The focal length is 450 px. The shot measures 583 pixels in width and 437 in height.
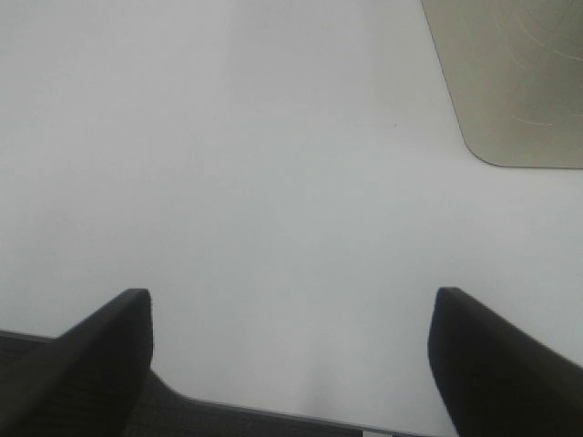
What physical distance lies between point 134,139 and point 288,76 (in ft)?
0.53

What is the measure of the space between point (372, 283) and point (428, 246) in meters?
0.06

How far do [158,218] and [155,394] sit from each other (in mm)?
130

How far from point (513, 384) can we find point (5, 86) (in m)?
0.48

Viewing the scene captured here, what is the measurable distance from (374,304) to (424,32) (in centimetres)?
32.5

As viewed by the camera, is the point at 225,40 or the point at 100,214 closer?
the point at 100,214

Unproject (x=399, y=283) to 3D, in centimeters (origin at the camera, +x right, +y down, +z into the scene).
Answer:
(8.1, 6.1, 34.2)

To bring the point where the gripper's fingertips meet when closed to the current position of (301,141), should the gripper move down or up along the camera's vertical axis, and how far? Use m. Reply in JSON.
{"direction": "up", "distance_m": 0.087}

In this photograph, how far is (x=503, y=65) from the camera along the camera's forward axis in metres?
0.35

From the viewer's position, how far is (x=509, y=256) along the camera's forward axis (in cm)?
36.1

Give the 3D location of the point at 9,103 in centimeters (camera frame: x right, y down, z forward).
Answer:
(-25.3, -8.9, 41.3)

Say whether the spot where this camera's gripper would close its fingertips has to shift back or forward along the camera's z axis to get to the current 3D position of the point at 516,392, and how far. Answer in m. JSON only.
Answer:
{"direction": "back", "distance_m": 0.038}

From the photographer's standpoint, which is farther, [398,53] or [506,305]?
[398,53]

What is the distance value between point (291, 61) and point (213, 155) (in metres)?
0.14

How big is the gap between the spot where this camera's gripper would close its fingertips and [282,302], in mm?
213

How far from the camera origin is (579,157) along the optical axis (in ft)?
1.31

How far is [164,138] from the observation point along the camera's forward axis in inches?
15.84

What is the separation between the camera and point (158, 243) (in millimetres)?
349

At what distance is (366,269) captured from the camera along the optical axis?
0.35 metres

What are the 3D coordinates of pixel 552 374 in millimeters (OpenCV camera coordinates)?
(44, 29, 78)

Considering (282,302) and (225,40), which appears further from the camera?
(225,40)

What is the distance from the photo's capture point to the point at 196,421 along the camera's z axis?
11.28 inches

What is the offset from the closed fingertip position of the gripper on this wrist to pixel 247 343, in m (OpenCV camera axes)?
(-0.030, 0.065, 0.192)

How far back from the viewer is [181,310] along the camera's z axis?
322 millimetres

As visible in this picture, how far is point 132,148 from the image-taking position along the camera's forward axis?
1.296 feet
